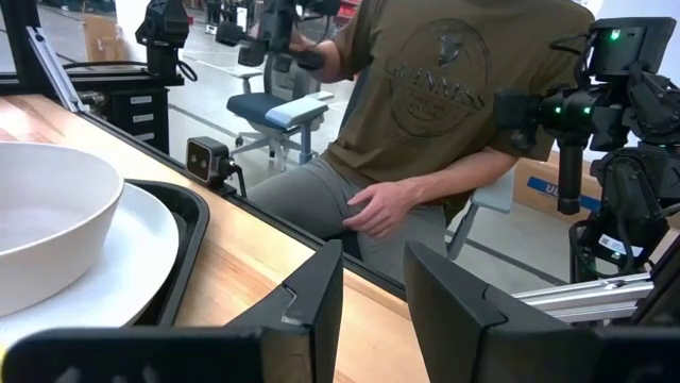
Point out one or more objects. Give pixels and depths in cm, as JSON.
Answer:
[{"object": "olive shirt", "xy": [436, 106], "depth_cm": 58.6}]

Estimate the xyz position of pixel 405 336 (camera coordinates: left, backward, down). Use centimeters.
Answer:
(-4.8, -26.2, 10.8)

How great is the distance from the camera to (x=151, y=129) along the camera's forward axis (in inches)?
30.55

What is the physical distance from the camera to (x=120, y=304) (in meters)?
0.23

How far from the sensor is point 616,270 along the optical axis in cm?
39.8

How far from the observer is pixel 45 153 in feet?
0.93

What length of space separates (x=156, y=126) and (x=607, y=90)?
831mm

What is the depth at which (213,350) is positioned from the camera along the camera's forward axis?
3.5cm

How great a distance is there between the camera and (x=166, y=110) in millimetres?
793

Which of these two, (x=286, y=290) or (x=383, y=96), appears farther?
(x=383, y=96)

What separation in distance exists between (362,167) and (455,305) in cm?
62.6

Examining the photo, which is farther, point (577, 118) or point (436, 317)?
point (577, 118)

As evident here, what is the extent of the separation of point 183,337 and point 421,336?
2.71 inches

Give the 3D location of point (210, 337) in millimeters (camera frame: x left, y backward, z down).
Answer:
(14, -35, 15)

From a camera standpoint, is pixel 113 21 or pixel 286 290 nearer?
pixel 286 290

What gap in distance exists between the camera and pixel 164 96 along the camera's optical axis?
2.572 ft

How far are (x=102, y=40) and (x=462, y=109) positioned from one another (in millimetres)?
4188

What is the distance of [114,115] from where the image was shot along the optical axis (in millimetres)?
703
